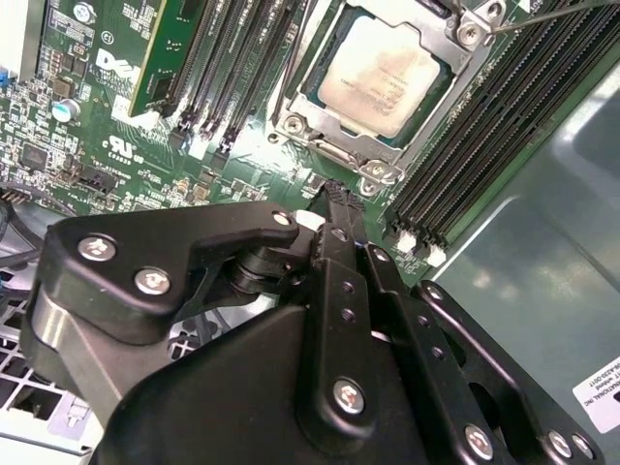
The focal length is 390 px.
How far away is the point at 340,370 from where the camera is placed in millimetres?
67

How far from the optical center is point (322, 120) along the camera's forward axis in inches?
6.93

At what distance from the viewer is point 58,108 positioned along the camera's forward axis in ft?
0.56

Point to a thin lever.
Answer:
(557, 13)

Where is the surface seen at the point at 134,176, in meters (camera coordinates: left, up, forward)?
(0.090, 0.028, 0.199)

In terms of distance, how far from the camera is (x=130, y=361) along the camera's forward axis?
6.5cm

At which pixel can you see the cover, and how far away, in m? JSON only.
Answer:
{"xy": [301, 103], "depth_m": 0.172}

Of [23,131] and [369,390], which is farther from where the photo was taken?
[23,131]

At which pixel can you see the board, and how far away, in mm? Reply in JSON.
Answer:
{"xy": [107, 107], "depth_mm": 179}

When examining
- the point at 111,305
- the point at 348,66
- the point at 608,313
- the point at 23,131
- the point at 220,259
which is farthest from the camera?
the point at 23,131

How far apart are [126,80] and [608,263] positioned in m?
0.21

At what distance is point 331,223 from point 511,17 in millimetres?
118

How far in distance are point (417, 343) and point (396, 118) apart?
4.71 inches

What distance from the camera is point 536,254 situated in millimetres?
170

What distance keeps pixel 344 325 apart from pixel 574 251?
0.13 m

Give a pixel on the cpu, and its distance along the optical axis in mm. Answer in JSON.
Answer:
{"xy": [384, 78], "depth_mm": 165}

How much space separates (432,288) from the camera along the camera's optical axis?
12.3cm

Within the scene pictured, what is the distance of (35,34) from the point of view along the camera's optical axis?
0.16 m

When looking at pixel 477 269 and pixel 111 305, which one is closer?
pixel 111 305

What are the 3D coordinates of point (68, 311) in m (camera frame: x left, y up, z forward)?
(0.042, -0.014, 0.066)

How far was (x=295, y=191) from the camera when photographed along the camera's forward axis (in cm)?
20.4
